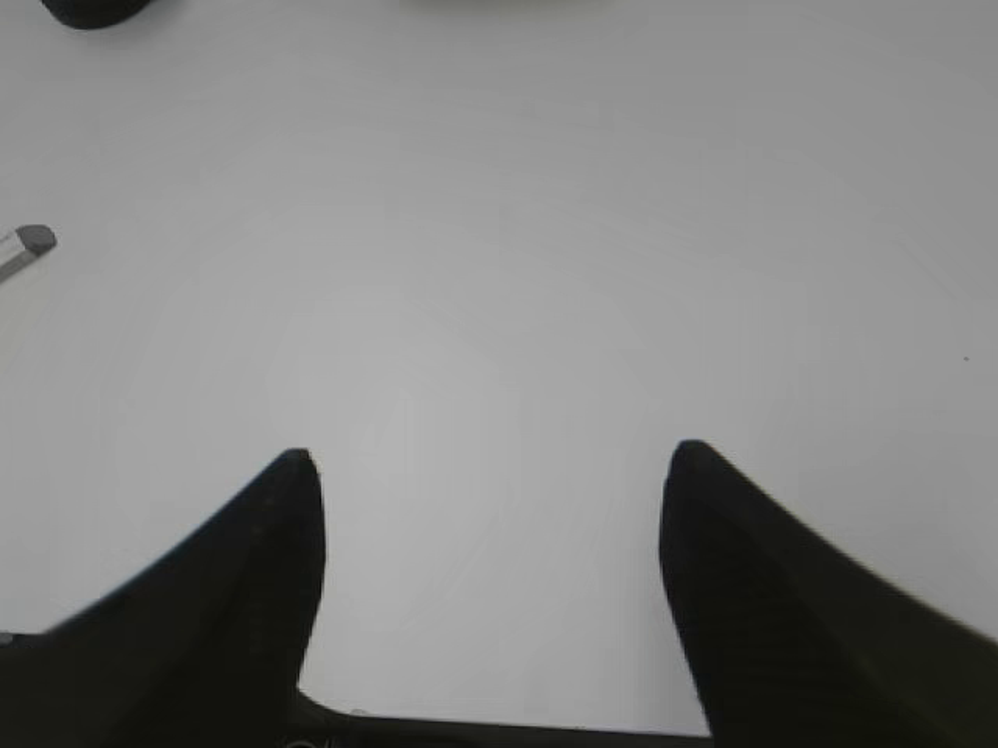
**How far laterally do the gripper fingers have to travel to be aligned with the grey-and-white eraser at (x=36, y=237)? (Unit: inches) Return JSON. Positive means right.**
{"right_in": -9.4}

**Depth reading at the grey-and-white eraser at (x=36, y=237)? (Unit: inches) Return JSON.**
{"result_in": 16.2}

